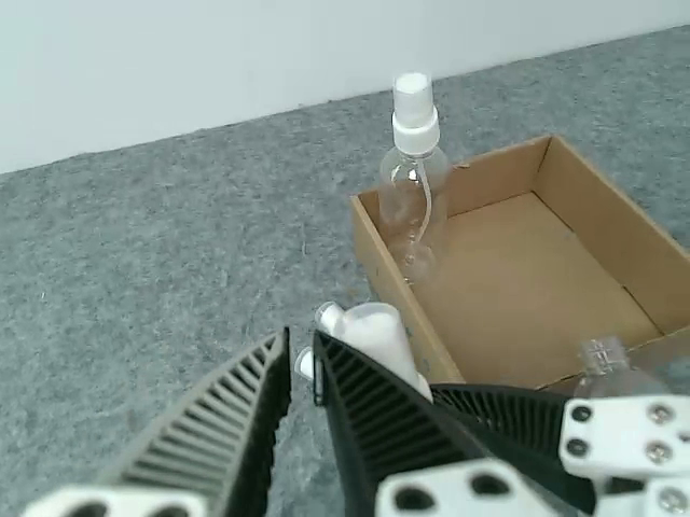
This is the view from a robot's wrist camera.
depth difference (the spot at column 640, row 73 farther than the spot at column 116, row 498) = 48.8 centimetres
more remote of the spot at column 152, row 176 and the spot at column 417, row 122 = The spot at column 152, row 176
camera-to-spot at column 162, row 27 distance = 49.1 centimetres
